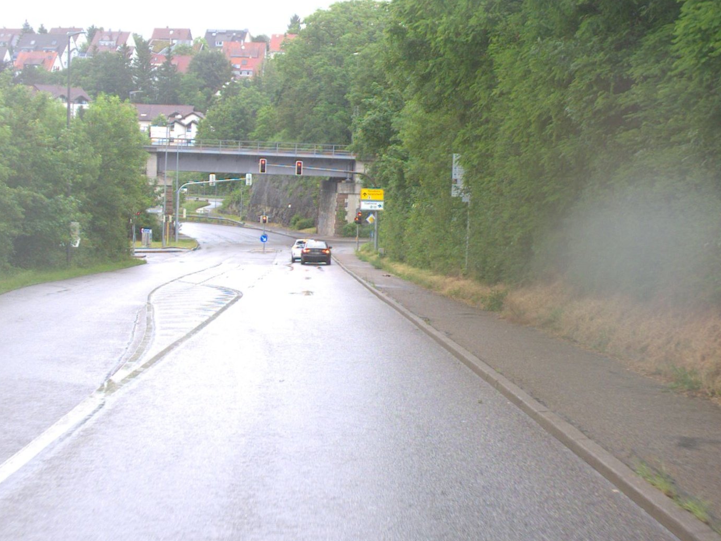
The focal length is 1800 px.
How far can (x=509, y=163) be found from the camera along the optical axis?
140 ft

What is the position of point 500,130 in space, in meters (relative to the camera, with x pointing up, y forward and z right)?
(3.48, 45.02, 3.48)

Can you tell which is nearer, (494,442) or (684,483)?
(684,483)

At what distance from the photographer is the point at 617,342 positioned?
25.8 m

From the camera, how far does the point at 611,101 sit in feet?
101

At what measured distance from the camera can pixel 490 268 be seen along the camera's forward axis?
50.7m

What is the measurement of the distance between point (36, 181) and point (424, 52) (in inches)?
892

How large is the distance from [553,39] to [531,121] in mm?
2100

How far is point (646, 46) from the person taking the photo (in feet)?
99.0

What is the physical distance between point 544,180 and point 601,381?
18.8m

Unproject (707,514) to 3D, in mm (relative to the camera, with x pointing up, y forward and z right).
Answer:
(-1261, 9401, 1802)

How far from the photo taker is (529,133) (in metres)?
37.9

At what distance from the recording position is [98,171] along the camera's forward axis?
79.3 m

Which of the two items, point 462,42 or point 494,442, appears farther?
point 462,42

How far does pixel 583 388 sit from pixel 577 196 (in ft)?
57.5

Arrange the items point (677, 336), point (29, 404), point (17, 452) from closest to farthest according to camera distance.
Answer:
point (17, 452)
point (29, 404)
point (677, 336)

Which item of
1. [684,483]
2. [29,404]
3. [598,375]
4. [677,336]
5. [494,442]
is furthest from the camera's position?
[677,336]

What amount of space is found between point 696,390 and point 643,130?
12640 millimetres

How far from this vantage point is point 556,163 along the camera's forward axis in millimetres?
37097

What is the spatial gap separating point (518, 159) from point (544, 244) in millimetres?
3290

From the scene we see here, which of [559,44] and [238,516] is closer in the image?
[238,516]

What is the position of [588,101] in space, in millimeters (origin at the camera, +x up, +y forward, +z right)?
(2987, 32215, 4076)

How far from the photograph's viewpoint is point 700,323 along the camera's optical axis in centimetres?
2188
